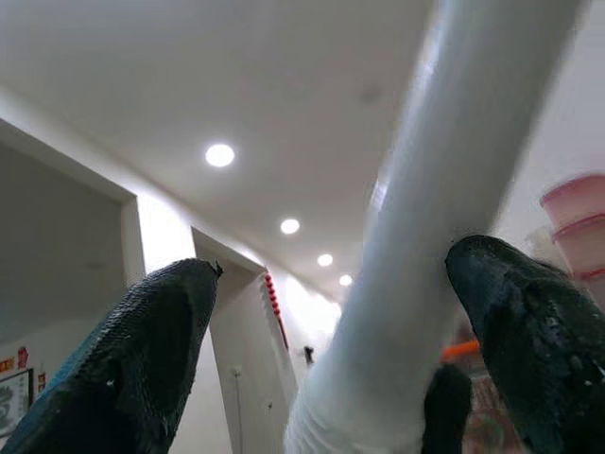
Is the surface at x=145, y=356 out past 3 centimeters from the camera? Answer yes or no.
Yes.
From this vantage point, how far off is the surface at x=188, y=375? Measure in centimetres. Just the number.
7.8
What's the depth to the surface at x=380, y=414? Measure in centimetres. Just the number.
10.6
